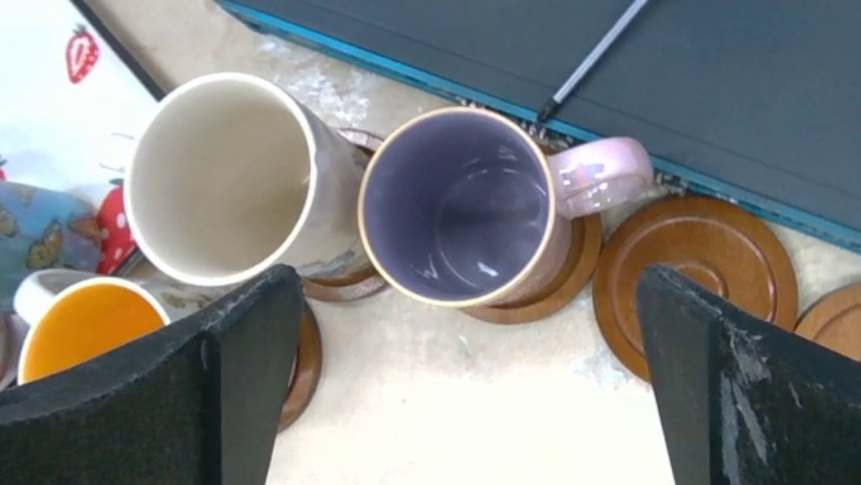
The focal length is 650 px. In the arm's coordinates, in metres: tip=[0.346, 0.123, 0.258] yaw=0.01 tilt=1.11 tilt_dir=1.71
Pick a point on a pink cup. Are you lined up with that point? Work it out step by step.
Pink cup: pixel (473, 206)
Going straight down, the gripper lands at: (576, 315)
Offset right in the picture ≈ -0.055 m
Offset up in the picture ≈ 0.063 m
Picture right, in the arm's axes = (cos(yaw), sin(yaw)) = (cos(0.01), sin(0.01)) = (1.000, 0.010)
Picture up, in the arm's axes = (-sin(yaw), cos(yaw)) = (-0.010, 1.000)
Move = offset right * picture right + offset up * picture up = -0.055 * (1.000, 0.010) + 0.063 * (-0.010, 1.000) = (-0.056, 0.062) m
Target = tip + move = (0.346, 0.123) + (-0.056, 0.062) = (0.290, 0.185) m
Length of the move = sqrt((-0.056)^2 + 0.062^2) = 0.084 m
Lined up (within 0.02 m)? 0.084 >= 0.02, so no
